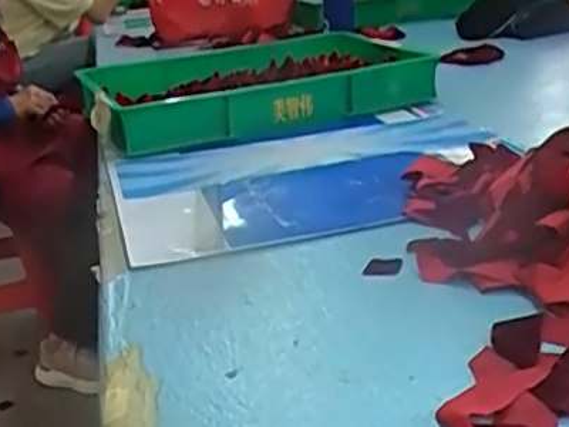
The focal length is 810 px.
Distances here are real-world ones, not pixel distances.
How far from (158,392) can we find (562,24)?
152.1 centimetres

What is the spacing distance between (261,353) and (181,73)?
2.705 ft

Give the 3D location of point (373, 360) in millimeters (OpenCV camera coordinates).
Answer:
(70, 116, 633)

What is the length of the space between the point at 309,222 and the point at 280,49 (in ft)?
2.082

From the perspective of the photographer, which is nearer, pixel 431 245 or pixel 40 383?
pixel 431 245

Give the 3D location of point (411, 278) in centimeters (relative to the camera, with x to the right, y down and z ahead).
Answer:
(11.9, 6.0, 75.4)

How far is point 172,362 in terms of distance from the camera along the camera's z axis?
0.649 metres

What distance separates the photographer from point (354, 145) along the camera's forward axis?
45.50 inches

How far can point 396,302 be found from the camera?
0.720 meters

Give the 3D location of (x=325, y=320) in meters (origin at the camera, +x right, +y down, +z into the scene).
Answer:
(0.035, 0.093, 0.698)

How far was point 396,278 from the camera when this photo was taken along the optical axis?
759 millimetres

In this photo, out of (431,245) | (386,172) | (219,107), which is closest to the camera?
(431,245)

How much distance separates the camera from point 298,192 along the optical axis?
0.984 m

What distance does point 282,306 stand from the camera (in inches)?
28.51

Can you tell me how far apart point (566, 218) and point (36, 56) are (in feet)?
6.872

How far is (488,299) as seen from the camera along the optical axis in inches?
27.59

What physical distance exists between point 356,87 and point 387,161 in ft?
0.750

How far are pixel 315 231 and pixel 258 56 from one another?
65.1 cm

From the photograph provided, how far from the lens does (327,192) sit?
0.971 metres

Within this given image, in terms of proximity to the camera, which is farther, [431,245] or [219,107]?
[219,107]

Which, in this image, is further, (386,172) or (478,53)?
(478,53)

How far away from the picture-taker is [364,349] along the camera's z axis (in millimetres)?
648

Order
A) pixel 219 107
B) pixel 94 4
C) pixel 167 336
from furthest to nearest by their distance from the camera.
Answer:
pixel 94 4 > pixel 219 107 > pixel 167 336
